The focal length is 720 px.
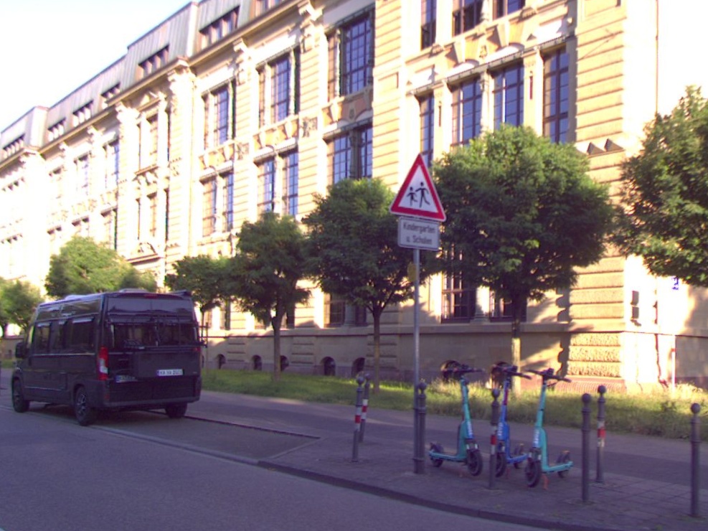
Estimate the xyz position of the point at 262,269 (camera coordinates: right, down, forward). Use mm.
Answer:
(-2706, 137, 22208)

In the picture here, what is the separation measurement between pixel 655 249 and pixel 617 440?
3.30 metres

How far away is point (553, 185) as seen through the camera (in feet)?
44.2

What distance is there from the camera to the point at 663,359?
19949 mm

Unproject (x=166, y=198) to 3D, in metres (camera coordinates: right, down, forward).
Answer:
(-10.68, -3.70, 43.16)

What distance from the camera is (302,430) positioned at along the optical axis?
14048mm

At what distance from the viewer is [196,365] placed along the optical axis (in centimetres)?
1382

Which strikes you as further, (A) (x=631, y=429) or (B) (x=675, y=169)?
(A) (x=631, y=429)

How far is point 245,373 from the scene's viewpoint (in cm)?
3469

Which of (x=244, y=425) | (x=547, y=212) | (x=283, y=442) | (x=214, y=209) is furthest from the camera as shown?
(x=214, y=209)

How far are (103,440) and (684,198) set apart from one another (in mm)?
10745

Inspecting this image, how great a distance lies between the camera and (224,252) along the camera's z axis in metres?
37.6

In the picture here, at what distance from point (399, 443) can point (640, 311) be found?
10.1m

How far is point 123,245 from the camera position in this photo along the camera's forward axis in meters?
46.3

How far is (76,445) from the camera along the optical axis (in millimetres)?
12365

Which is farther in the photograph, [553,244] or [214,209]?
[214,209]

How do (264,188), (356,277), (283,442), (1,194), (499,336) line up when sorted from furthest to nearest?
1. (1,194)
2. (264,188)
3. (499,336)
4. (356,277)
5. (283,442)

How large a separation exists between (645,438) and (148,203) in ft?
125

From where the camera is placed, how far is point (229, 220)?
38.4 meters

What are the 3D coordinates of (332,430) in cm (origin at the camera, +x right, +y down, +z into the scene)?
(-42, 318, 1414)

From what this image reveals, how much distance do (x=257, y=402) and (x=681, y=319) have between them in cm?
1301

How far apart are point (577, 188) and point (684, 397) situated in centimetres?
689

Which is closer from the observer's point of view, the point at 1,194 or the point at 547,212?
the point at 547,212
